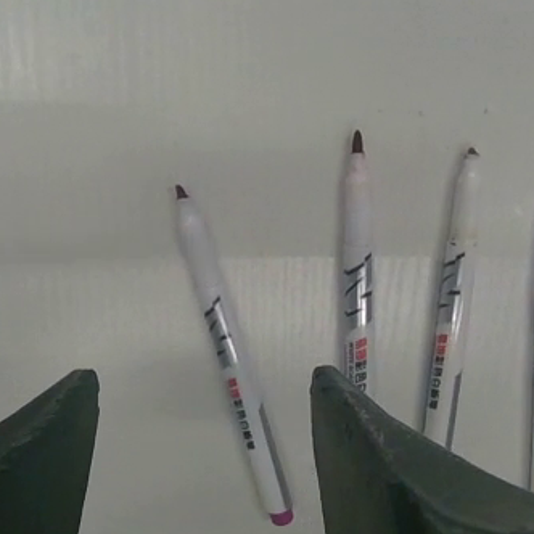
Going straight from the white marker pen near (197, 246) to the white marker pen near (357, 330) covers 2.4 inches.
